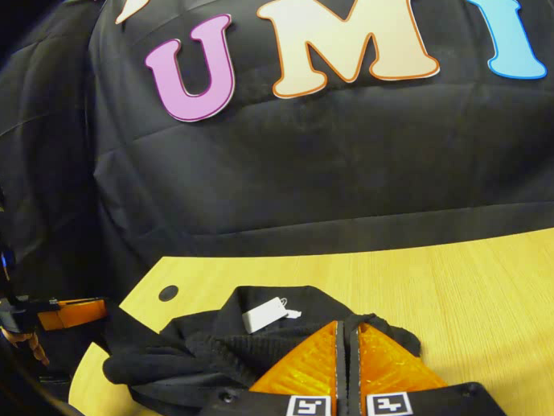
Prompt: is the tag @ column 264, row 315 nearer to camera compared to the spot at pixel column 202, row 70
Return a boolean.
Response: true

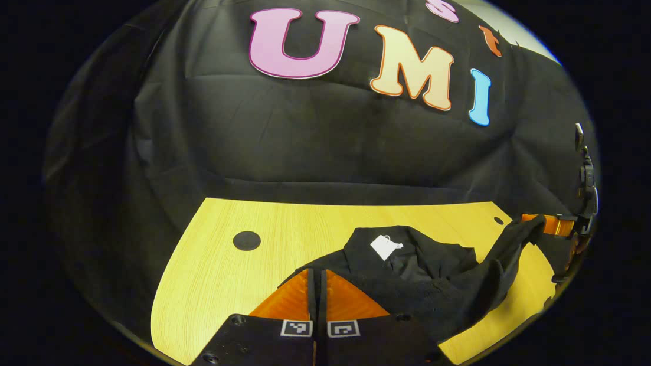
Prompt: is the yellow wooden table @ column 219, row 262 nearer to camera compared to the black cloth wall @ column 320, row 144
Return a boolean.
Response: true

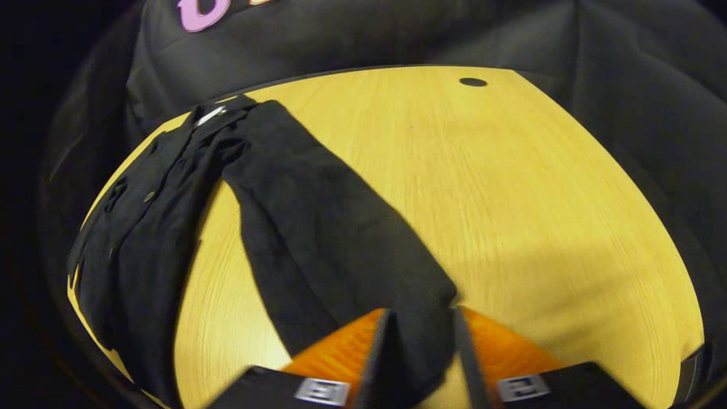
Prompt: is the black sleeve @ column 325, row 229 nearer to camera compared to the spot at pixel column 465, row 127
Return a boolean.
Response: true

